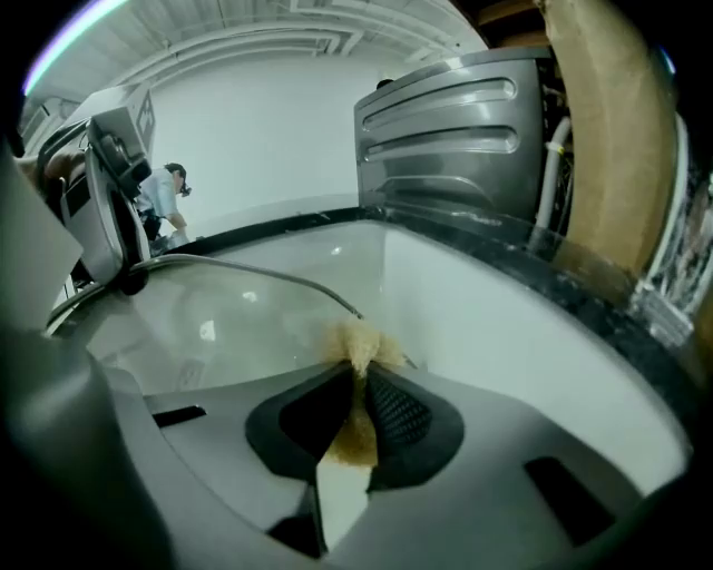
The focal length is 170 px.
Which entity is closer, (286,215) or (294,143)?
(286,215)

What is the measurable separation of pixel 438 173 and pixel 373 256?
285 millimetres

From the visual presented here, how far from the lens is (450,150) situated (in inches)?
10.03

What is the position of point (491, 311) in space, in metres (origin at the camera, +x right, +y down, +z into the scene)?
(0.076, 0.016, 0.081)

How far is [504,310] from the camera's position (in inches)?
2.92

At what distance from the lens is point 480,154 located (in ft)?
0.70

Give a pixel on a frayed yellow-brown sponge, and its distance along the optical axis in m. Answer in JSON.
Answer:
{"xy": [354, 345], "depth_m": 0.112}

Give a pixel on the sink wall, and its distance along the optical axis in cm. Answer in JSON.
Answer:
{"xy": [502, 333], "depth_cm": 7.4}

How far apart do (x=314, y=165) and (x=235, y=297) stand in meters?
0.48

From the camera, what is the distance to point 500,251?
0.06 meters

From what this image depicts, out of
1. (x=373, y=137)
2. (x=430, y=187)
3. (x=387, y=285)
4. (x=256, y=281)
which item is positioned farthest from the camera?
(x=373, y=137)

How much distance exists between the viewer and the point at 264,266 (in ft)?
0.46

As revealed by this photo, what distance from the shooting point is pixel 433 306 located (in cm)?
12.2

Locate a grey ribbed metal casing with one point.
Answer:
(457, 134)

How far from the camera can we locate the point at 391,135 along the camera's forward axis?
34.0cm

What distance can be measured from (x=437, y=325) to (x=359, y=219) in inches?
4.65

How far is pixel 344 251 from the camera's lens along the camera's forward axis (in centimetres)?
16.2

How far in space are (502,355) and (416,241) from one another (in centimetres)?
10.2

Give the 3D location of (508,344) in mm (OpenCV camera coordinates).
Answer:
(82, 34, 71)

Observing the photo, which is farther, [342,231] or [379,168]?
[379,168]
